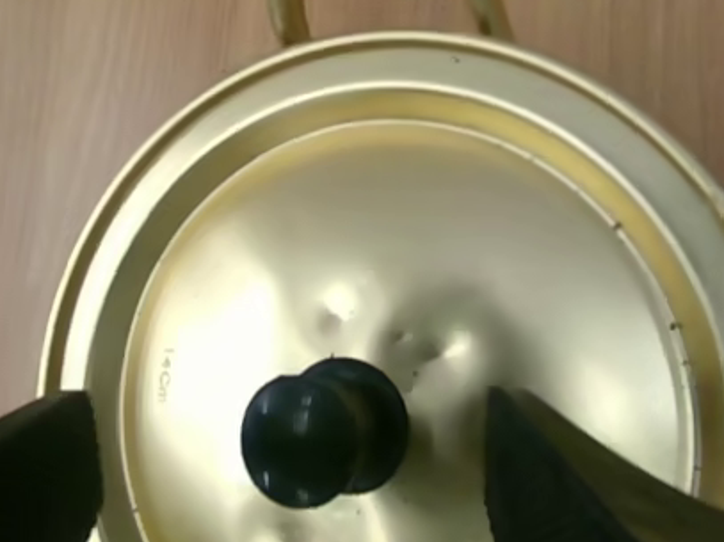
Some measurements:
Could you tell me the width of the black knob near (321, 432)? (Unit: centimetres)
Roughly 2.3 centimetres
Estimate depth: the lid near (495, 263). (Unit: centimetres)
Roughly 14.7 centimetres
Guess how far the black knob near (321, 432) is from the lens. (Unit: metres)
Roughly 0.120 metres
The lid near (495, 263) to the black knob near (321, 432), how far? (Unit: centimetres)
Roughly 5.2 centimetres
